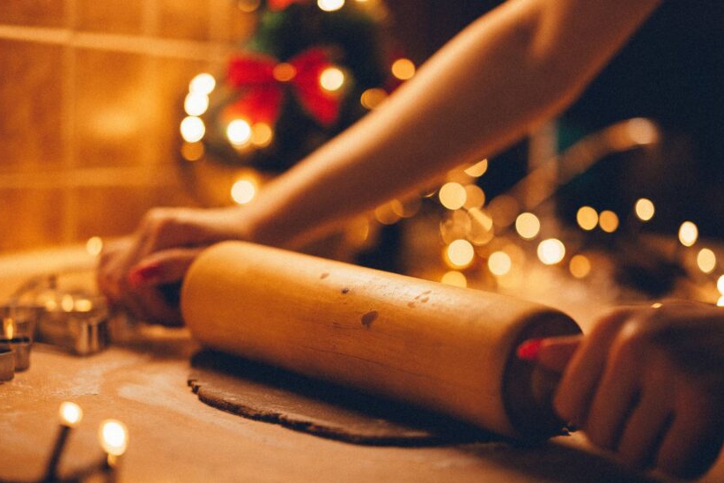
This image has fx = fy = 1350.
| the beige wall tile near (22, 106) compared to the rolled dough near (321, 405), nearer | The rolled dough. |
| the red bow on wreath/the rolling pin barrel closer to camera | The rolling pin barrel. |
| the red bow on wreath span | 9.9 centimeters. |
